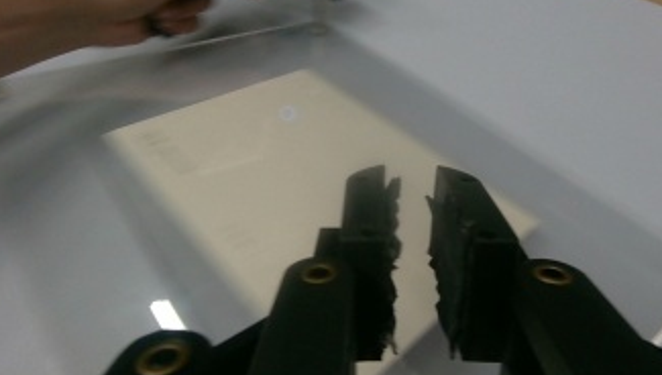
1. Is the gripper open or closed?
Open, with a gap
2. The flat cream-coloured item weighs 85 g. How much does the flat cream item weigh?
The flat cream item weighs 85 g.
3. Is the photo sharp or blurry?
The photo is rather blurry, especially beyond the gripper.
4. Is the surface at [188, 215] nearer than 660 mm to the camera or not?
yes
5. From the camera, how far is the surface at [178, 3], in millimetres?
It's roughly 314 mm from the lens.
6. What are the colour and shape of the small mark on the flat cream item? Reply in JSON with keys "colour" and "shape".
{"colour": "white", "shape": "round"}
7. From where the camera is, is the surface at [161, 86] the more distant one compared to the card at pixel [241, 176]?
yes
